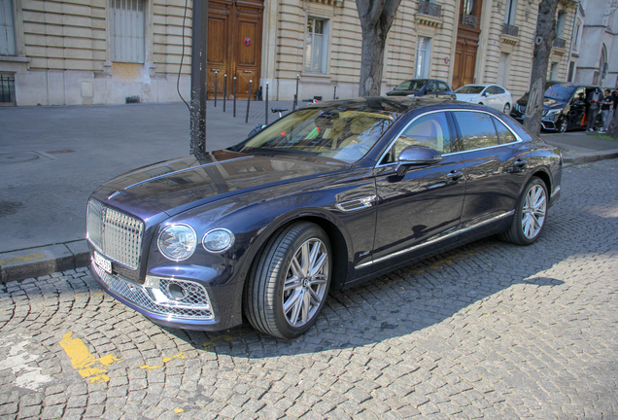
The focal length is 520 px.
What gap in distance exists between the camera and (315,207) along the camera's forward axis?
3.41 m

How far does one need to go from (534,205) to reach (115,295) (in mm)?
4495

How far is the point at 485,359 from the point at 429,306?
81cm

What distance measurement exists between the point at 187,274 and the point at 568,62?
52221 millimetres

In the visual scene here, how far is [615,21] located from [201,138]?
195 feet

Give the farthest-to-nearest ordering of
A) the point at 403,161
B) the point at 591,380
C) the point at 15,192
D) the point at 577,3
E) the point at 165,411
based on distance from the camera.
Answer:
1. the point at 577,3
2. the point at 15,192
3. the point at 403,161
4. the point at 591,380
5. the point at 165,411

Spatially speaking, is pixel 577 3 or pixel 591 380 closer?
pixel 591 380

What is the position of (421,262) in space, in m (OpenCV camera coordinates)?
(1.10, 0.51, 5.09)

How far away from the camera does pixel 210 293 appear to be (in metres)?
2.99

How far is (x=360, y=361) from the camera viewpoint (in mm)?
3189

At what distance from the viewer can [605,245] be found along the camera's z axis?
5902mm

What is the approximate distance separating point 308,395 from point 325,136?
2.22m

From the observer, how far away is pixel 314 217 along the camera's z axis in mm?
3500

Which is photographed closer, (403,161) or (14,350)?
(14,350)

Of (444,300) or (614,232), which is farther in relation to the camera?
(614,232)

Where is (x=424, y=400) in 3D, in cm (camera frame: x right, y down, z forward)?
(62, 103, 281)

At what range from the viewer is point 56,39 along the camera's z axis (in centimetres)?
1644

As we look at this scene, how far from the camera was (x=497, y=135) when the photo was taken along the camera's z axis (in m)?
5.31

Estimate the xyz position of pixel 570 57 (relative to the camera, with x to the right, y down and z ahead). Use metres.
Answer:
(24.19, -14.05, 47.91)

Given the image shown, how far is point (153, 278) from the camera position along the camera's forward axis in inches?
120

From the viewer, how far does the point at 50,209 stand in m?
5.59

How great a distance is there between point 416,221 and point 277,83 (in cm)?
1999

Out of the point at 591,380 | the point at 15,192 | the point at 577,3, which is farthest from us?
the point at 577,3
